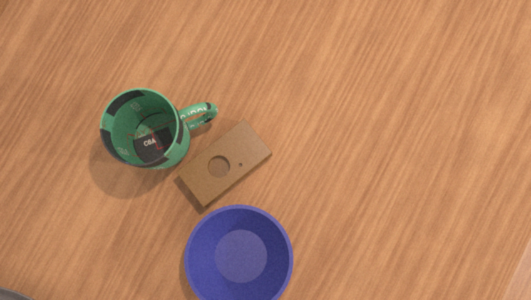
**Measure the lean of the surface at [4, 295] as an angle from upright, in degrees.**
Around 53 degrees.

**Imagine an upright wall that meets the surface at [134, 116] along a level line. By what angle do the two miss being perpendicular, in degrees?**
Around 85 degrees.

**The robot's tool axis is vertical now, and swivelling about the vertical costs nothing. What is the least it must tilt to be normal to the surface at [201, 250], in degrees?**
Around 55 degrees.

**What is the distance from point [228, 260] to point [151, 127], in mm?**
Around 166 millimetres.

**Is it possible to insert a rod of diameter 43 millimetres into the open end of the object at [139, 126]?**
Yes.

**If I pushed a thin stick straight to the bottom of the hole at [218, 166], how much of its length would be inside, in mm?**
Around 10 millimetres.

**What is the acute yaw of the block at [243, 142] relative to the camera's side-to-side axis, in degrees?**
Around 39 degrees.

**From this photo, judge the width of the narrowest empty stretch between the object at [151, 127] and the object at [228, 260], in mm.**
Around 63 millimetres.

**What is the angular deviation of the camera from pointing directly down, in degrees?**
Around 7 degrees.

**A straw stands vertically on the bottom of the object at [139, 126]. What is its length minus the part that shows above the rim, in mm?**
Around 89 millimetres.

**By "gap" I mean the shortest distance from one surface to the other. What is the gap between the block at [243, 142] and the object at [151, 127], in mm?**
Around 8 millimetres.

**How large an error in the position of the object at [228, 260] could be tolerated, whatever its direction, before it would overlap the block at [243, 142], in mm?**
Around 13 millimetres.

